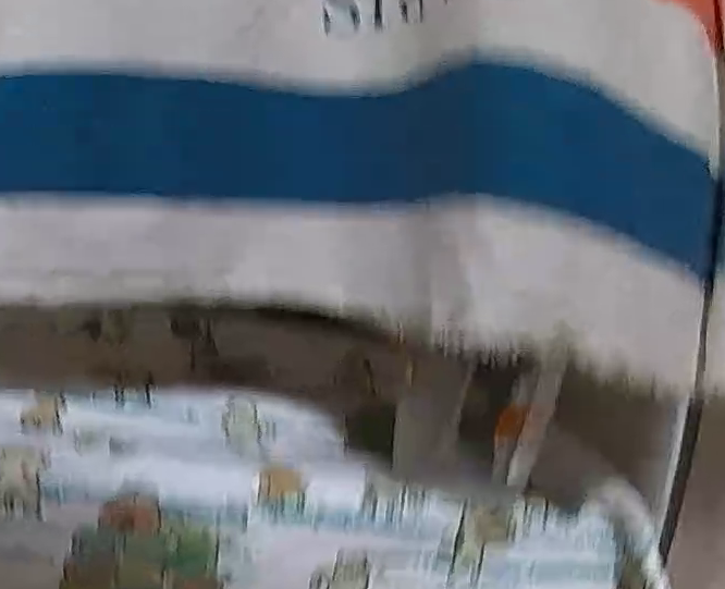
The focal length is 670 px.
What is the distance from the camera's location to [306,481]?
0.956ft

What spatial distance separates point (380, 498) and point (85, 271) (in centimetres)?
17.0

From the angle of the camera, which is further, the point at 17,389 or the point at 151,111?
the point at 17,389

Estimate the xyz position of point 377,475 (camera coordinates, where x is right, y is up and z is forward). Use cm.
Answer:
(0.9, -8.9, 32.7)

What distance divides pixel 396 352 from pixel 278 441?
5.65 inches

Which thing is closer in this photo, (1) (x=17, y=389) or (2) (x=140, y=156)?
(2) (x=140, y=156)

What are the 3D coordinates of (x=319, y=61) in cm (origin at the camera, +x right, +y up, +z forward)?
(-1.5, 11.8, 32.4)

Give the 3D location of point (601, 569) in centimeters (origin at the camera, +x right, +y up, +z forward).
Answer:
(14.8, -14.6, 35.1)

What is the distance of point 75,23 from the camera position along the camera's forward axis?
27.3 cm

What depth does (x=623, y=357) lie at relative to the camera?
0.27 m

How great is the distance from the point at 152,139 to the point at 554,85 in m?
0.18

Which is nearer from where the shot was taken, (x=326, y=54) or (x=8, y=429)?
(x=8, y=429)

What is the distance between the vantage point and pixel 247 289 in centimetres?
32.1

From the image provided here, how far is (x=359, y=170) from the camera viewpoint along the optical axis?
0.32 m

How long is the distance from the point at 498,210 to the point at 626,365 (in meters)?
0.09

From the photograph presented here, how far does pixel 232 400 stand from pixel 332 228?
0.403ft

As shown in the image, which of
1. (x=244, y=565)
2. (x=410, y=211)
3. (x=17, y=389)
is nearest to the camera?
(x=244, y=565)

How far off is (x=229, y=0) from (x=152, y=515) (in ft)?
0.80

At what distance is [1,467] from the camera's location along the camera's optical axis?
0.768ft

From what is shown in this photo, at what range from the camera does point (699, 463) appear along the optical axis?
0.36 meters

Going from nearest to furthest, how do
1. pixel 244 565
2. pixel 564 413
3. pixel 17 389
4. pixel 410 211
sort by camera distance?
1. pixel 244 565
2. pixel 410 211
3. pixel 17 389
4. pixel 564 413

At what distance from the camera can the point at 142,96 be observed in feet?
0.94

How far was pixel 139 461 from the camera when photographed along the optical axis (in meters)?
0.27
